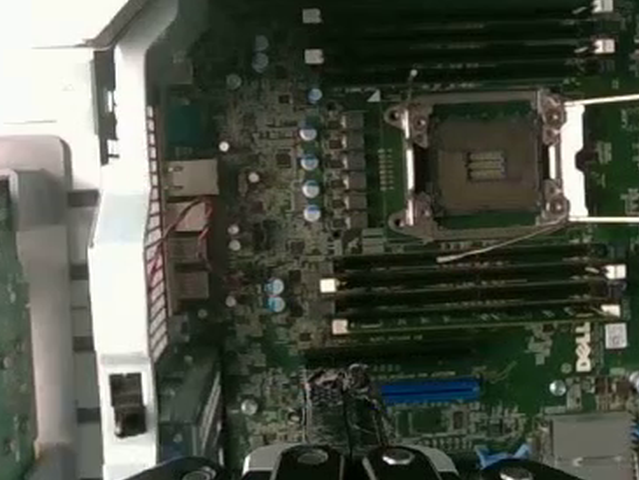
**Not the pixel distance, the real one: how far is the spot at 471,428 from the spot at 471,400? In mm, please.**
15 mm

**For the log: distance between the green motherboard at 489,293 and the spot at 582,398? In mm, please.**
78 mm

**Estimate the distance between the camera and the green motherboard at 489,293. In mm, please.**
363 mm

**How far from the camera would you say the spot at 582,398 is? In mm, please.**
374 mm

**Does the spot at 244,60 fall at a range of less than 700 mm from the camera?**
yes

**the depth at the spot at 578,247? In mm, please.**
362 mm

